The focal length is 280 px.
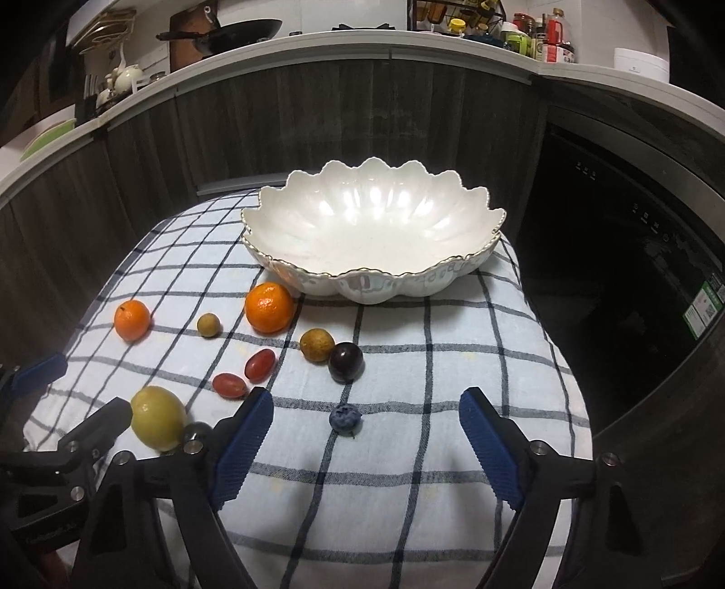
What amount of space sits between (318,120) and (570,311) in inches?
29.28

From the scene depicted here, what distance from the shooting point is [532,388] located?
18.8 cm

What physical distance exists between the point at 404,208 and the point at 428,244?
0.09m

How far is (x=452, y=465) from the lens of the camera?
15.6cm

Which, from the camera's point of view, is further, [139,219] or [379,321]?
[139,219]

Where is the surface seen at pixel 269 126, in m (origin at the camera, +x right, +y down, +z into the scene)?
(-0.247, -0.482, 0.573)

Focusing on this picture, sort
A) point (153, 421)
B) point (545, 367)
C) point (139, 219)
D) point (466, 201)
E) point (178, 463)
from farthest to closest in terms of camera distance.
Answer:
point (139, 219) > point (466, 201) > point (545, 367) > point (153, 421) > point (178, 463)

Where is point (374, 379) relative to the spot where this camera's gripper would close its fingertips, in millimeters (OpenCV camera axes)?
(6, 14, 78)

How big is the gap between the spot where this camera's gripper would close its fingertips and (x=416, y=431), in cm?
7.2

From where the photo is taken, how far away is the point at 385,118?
561 millimetres

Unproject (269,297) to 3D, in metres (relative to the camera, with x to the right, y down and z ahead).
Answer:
(-0.081, -0.013, 0.227)

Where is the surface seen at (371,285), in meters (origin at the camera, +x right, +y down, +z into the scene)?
(0.004, -0.020, 0.199)

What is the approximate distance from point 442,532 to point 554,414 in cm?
12.1

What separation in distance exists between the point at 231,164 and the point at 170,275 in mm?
522

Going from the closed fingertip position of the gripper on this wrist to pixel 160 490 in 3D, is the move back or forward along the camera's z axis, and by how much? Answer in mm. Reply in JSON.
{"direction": "back", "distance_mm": 79}

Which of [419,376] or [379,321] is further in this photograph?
[379,321]

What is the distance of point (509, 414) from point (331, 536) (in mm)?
147

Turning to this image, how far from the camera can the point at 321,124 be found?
1.894 ft

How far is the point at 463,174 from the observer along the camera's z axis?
2.138ft

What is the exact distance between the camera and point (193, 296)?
0.905 ft

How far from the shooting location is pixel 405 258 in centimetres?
30.4

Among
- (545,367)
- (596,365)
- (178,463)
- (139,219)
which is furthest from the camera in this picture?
(139,219)

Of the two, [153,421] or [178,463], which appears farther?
[153,421]

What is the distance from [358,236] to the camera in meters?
0.34

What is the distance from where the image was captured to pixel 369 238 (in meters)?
0.34

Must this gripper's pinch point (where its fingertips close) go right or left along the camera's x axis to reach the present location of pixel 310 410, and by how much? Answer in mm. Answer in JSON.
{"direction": "left", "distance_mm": 40}

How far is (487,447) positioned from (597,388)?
1.703 ft
